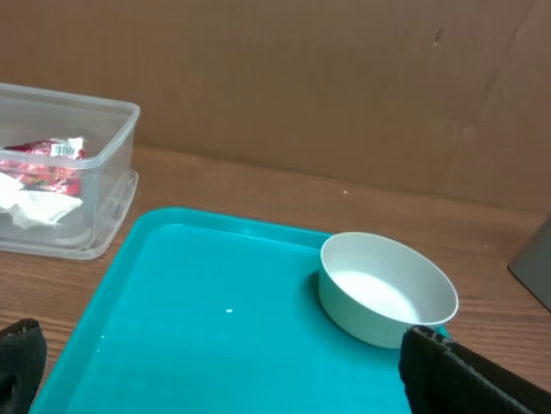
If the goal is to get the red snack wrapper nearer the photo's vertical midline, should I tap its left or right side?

left

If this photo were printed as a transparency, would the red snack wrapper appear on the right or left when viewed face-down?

right

